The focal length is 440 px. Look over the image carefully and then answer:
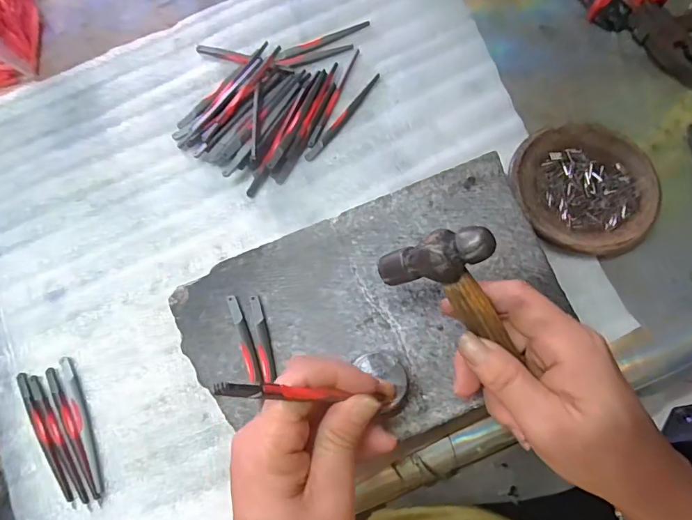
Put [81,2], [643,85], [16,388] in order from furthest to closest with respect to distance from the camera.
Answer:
[81,2], [643,85], [16,388]

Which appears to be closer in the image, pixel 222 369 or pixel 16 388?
pixel 222 369

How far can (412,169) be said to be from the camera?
369mm

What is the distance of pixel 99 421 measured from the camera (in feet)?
1.083

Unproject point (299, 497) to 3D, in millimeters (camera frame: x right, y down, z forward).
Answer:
(-21, 106, 195)

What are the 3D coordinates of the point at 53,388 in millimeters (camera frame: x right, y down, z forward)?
(-224, 99, 335)

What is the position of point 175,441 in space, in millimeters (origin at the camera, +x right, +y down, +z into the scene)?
(-126, 134, 323)

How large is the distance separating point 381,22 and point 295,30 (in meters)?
0.082

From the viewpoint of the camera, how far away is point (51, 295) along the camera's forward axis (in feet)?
1.165

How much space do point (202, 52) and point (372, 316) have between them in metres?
0.307

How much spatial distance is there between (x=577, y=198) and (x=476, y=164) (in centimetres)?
10.8

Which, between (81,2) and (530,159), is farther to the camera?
(81,2)

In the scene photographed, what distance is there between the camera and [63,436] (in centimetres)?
32.6

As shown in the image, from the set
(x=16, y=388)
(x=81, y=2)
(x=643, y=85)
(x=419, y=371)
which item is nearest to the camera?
(x=419, y=371)

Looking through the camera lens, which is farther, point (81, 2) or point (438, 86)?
point (81, 2)

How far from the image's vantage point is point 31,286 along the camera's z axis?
35.7 centimetres

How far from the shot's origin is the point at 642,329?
1.104 feet

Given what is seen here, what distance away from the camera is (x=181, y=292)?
0.968 ft

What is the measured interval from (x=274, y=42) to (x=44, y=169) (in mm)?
241

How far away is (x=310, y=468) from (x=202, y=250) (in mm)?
213

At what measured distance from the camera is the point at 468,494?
0.355 meters

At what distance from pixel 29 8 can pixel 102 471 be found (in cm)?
44.2

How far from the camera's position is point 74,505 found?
31.5 centimetres
